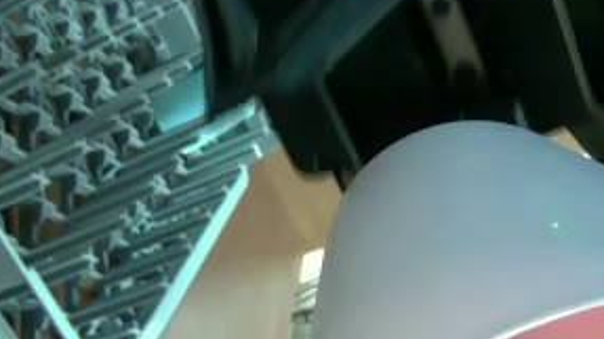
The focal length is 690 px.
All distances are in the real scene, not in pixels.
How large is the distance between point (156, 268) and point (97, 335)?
86 millimetres

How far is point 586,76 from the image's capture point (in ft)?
0.58

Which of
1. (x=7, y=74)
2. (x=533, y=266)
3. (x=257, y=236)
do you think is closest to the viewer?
(x=533, y=266)

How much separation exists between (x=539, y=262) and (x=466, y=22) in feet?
0.43

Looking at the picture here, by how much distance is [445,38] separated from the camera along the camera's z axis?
0.609ft

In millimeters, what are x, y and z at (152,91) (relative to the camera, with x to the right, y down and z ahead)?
(-143, -74, 652)

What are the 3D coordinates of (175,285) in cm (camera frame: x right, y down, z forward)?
(-9.2, 8.4, 49.5)

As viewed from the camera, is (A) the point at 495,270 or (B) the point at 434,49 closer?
(A) the point at 495,270

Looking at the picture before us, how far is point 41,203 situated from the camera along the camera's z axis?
1.558 feet

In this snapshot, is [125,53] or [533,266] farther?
[125,53]

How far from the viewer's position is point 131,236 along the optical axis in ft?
1.83

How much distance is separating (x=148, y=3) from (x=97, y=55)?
0.432ft

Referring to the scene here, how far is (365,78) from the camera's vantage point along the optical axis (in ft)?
0.62

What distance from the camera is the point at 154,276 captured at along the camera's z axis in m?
0.51

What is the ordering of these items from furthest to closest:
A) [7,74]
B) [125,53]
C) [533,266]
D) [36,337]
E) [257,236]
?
[257,236] → [125,53] → [7,74] → [36,337] → [533,266]

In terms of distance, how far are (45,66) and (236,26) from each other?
42.9 centimetres

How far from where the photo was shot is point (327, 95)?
0.19 m

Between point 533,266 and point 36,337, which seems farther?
point 36,337

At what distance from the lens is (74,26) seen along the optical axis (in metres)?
0.60

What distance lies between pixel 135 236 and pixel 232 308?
0.21m

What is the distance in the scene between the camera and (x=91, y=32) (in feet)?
2.05

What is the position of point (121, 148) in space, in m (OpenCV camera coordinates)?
(-0.158, -0.018, 0.595)

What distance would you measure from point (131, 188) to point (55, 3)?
18.6 cm
